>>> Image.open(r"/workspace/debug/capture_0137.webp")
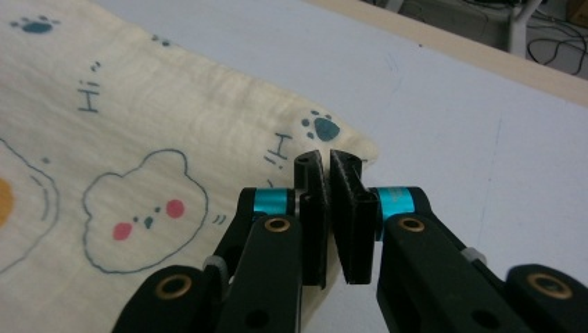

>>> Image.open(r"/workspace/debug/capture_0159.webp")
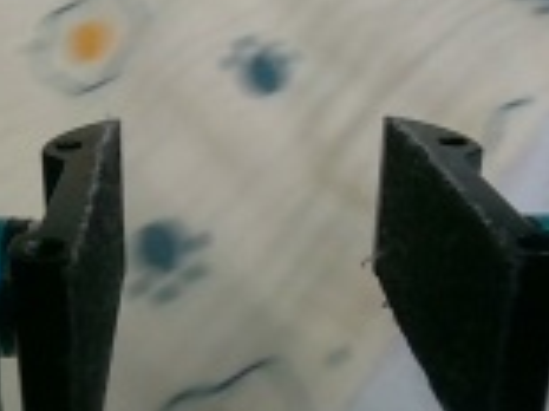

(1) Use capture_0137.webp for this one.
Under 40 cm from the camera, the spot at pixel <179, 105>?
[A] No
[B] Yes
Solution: B
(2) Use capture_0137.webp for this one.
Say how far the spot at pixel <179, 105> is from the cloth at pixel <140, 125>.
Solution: 2 cm.
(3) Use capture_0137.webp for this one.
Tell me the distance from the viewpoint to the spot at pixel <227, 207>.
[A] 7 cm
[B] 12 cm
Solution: B
